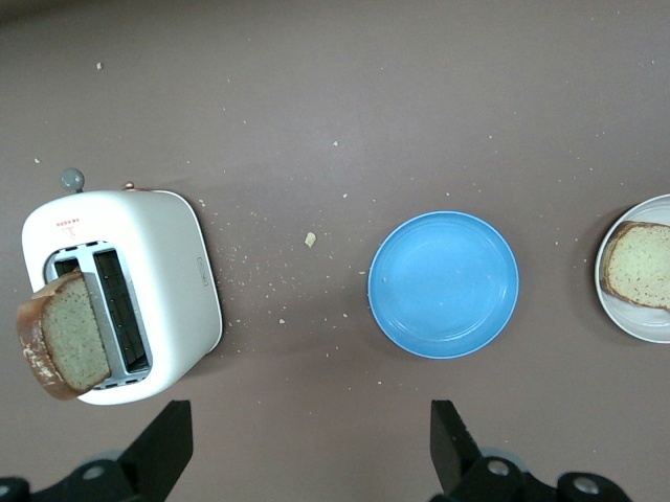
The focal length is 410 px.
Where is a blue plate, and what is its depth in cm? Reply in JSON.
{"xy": [443, 281], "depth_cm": 55.1}
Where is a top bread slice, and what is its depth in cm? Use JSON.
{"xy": [59, 334], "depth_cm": 35.5}
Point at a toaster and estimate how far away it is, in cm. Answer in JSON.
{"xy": [136, 243], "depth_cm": 40.1}
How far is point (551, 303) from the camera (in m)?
0.555
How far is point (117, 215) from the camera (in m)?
0.397
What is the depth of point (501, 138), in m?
0.532
